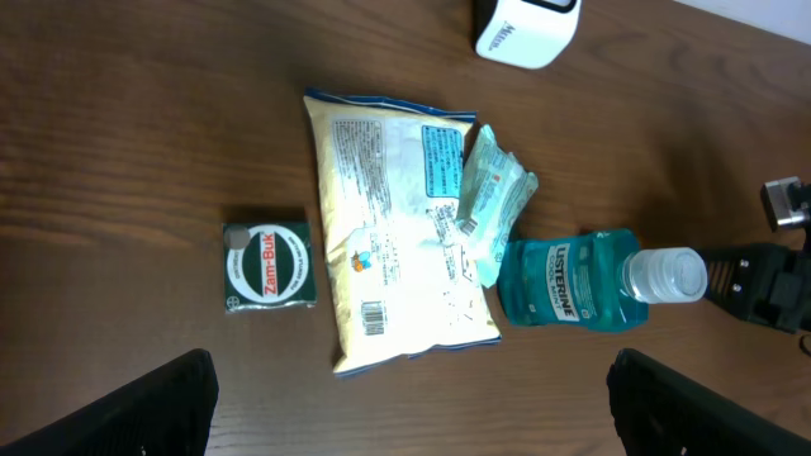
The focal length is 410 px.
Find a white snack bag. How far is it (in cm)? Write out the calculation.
Position in the image: (389, 141)
Edges: (389, 99), (417, 352)
Span in pixels = √((417 - 389)² + (352 - 99)²) = 255 px
Physical span ≈ 19.4 cm
Distance = focal length × physical span / span in pixels = 410 × 19.4 / 255 = 31.2 cm
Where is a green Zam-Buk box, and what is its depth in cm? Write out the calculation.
Position in the image: (269, 248)
Edges: (226, 268), (312, 262)
Span in pixels = √((312 - 226)² + (268 - 262)²) = 86 px
Physical span ≈ 5.8 cm
Distance = focal length × physical span / span in pixels = 410 × 5.8 / 86 = 27.7 cm
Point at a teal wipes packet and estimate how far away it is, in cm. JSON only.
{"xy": [499, 185], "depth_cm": 36.1}
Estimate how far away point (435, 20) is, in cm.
40.5
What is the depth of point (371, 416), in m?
0.32
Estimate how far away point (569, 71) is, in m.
0.46
